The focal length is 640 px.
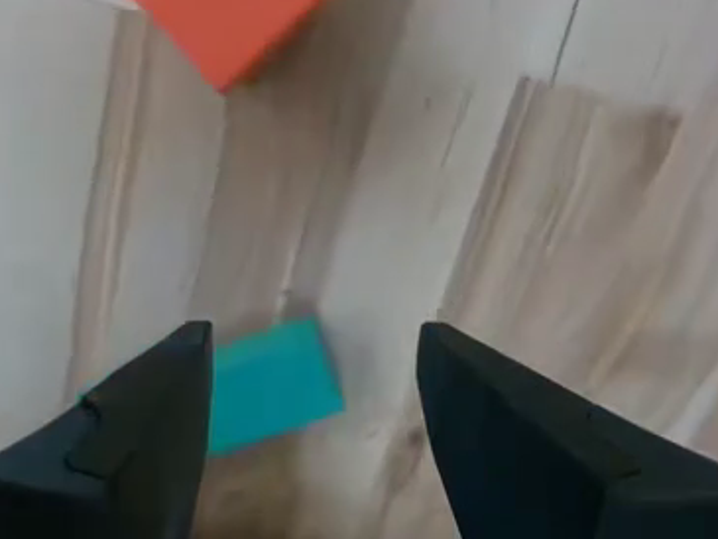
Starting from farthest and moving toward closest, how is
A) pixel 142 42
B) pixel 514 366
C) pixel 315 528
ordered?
pixel 315 528
pixel 142 42
pixel 514 366

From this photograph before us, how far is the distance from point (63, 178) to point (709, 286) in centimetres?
17.5

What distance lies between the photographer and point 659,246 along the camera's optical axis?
7.13 inches

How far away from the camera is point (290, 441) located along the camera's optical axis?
19.1 cm

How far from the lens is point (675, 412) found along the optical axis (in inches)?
7.93

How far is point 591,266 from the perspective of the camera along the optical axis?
18.1 cm

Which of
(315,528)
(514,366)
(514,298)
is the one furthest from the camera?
(315,528)

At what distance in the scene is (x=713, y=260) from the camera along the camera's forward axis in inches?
7.26

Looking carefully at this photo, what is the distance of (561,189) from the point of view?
0.172 metres

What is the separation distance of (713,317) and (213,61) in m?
0.153

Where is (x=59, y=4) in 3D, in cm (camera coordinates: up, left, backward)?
(6.2, 7.0, -13.9)

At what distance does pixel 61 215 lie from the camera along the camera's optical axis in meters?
0.157

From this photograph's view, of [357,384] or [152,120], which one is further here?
[357,384]

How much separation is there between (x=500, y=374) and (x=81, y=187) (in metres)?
0.117

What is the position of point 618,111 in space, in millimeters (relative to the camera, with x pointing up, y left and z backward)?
(39, -63, -166)

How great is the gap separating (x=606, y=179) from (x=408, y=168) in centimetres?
5.1

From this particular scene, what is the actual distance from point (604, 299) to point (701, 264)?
26 mm

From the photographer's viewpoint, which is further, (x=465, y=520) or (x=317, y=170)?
(x=317, y=170)

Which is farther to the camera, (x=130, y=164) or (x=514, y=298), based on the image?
(x=514, y=298)

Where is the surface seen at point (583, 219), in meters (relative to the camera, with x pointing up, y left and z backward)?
(0.013, -0.058, -0.175)

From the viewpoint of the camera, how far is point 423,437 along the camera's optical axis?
195 mm

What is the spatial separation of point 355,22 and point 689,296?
0.386 feet

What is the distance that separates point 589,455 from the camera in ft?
0.224
